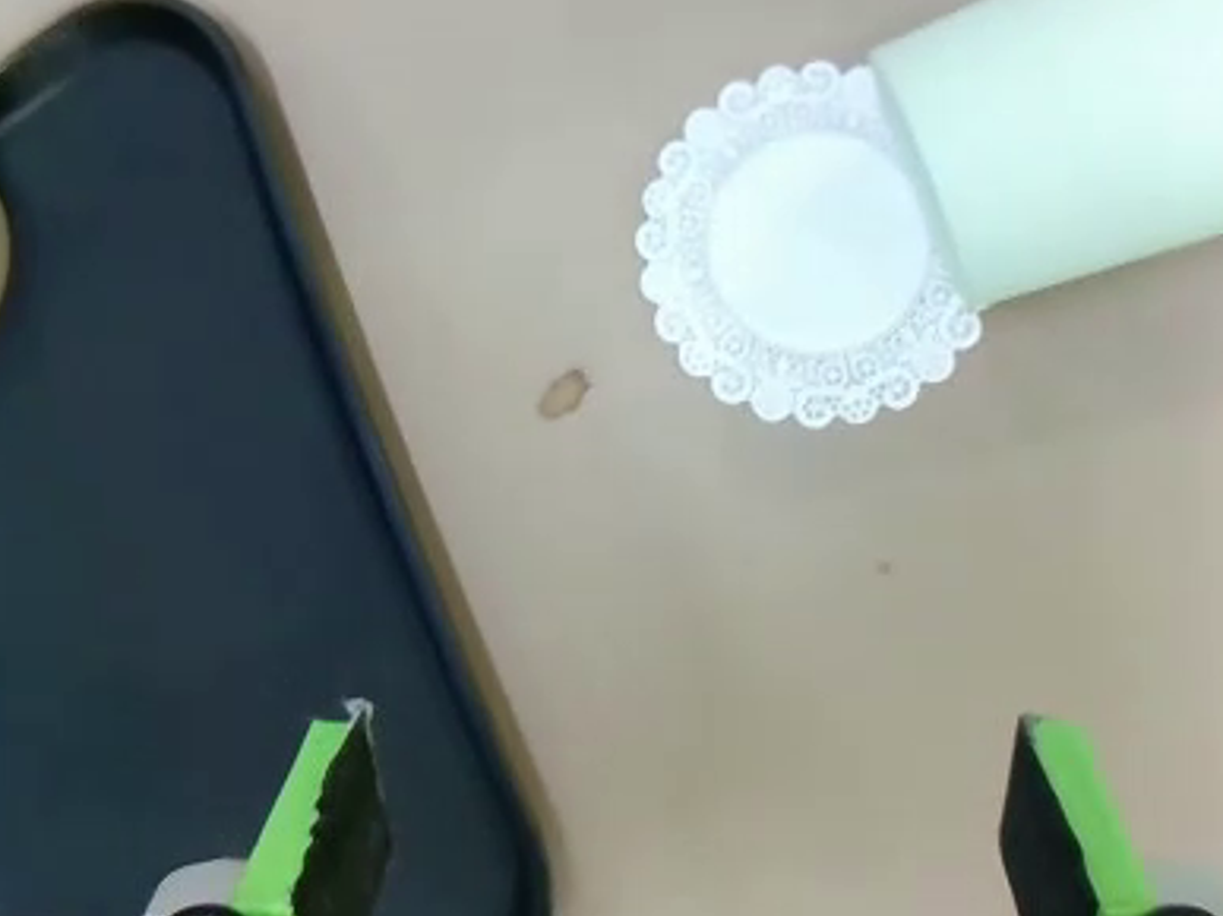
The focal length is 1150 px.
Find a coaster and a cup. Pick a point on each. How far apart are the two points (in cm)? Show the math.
Coaster: pixel (810, 251), depth ≈ 29.6 cm
Cup: pixel (1218, 64), depth ≈ 21.2 cm
Difference in the image plane ≈ 8.2 cm
Depth difference = 29.6 − 21.2 = 8.4 cm
Straight-line distance = √(difference in the image plane² + depth difference²) = √(8.2² + 8.4²) = 11.7 cm
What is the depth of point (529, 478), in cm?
31.9
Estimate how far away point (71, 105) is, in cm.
34.2
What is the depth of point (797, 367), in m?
0.297
